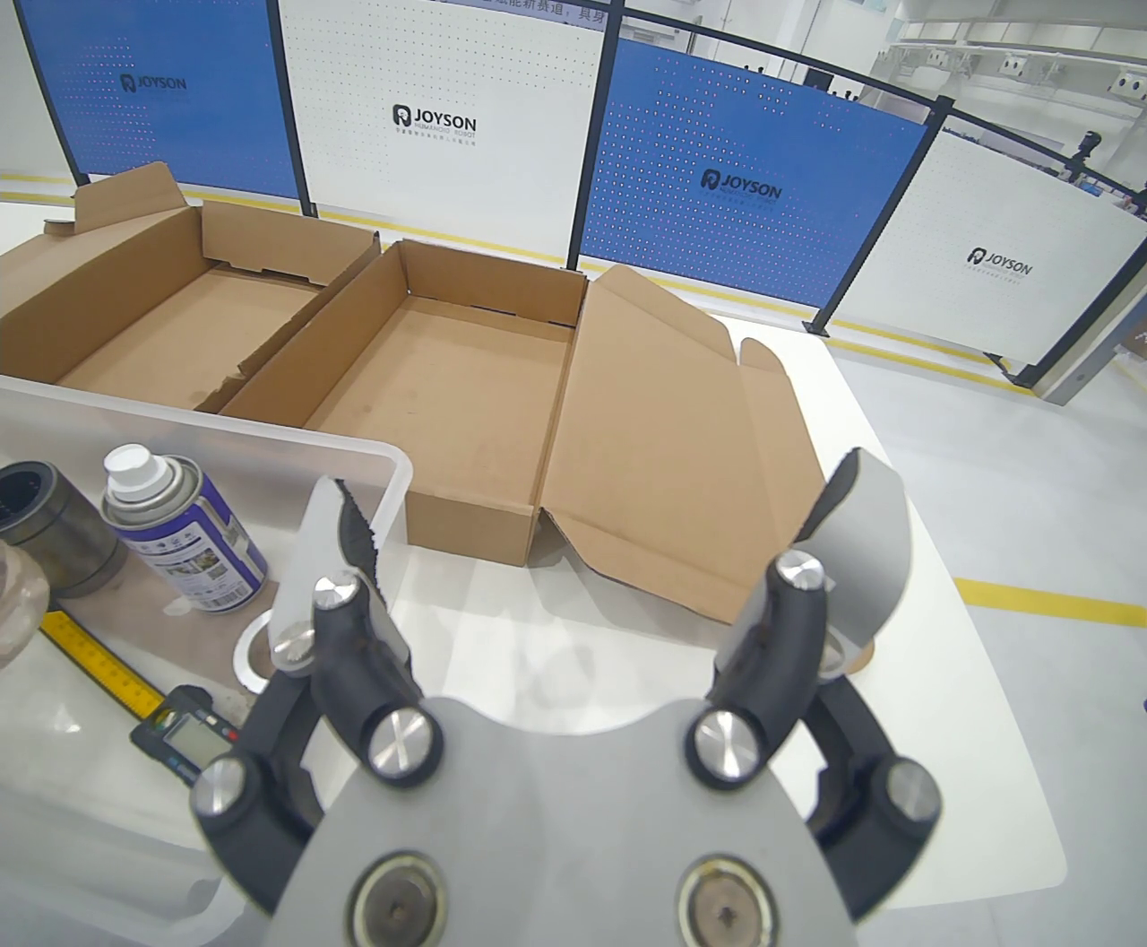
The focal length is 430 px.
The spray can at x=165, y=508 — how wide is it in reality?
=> 4.4 centimeters
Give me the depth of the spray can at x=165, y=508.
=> 18.2 centimeters
